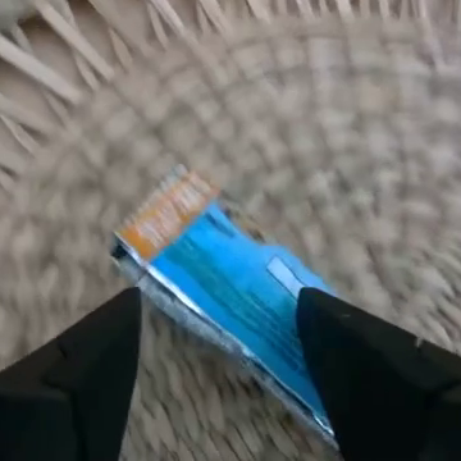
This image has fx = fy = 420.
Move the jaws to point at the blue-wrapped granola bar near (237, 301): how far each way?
4 mm right, then 1 mm up
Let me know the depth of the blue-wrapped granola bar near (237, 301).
108 mm
